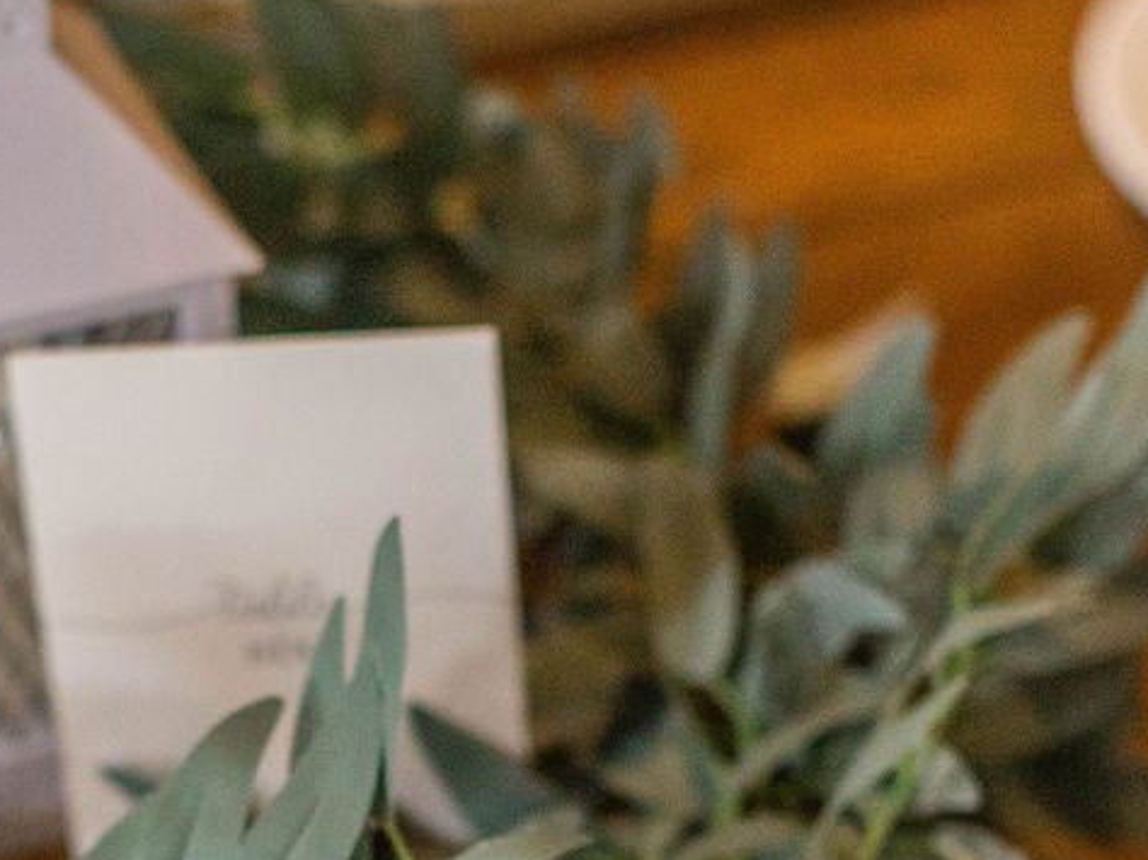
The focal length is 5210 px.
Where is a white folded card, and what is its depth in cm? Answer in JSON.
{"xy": [260, 534], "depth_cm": 105.4}
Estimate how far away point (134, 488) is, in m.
1.05
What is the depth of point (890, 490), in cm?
109.8
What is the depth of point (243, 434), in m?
1.05
